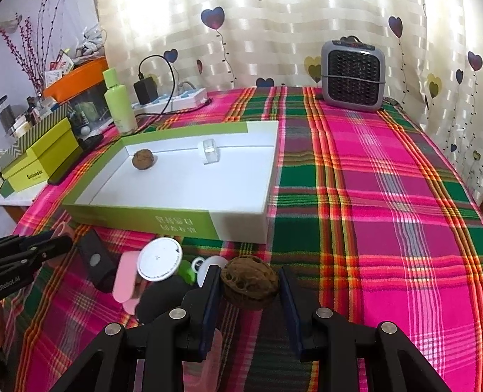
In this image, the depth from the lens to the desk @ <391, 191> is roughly 18.4 cm.
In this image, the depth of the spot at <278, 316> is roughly 12.1 cm.
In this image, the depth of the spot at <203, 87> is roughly 55.5 cm.
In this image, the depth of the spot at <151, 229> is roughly 18.5 cm.
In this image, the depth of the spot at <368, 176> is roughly 20.4 cm.
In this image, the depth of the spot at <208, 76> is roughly 53.1 cm.
